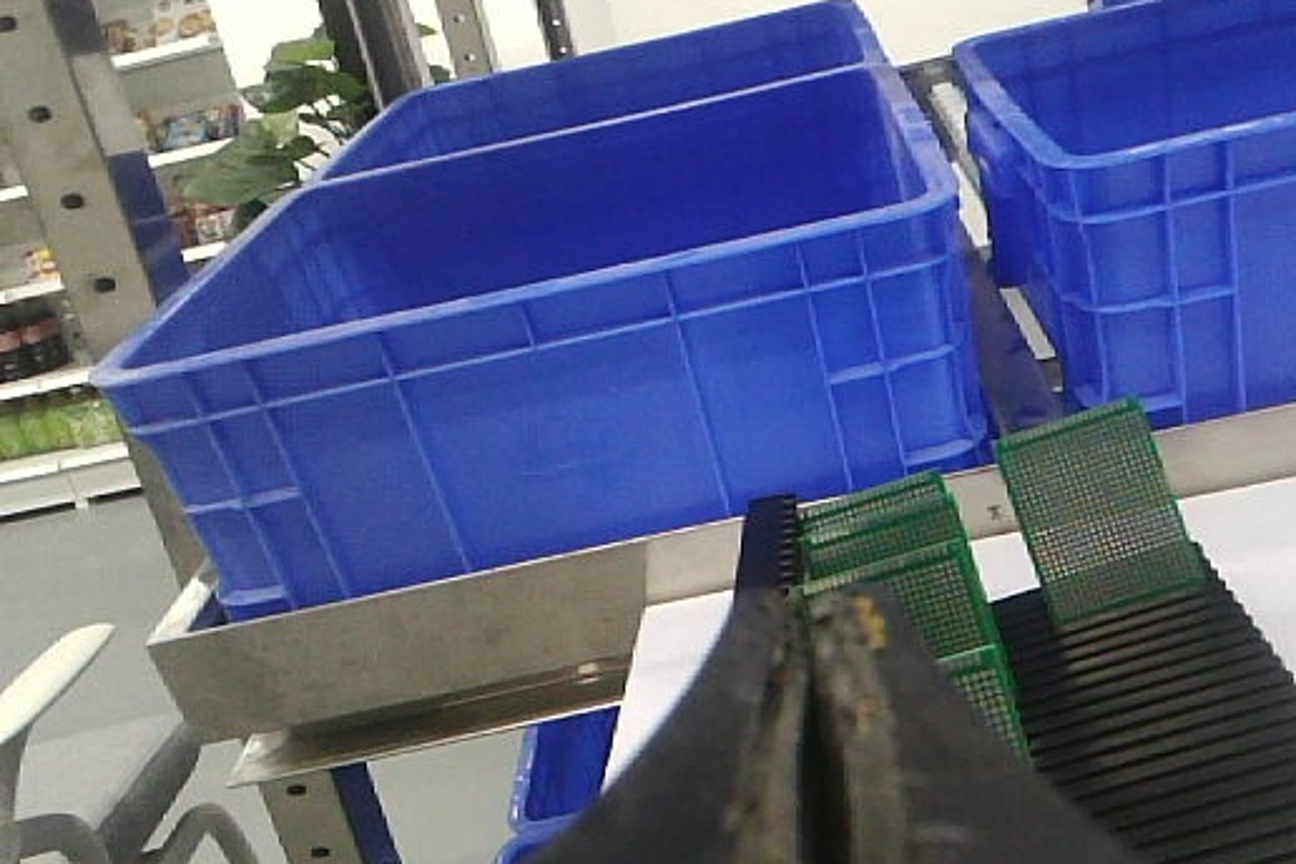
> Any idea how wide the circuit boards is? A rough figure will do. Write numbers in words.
six centimetres
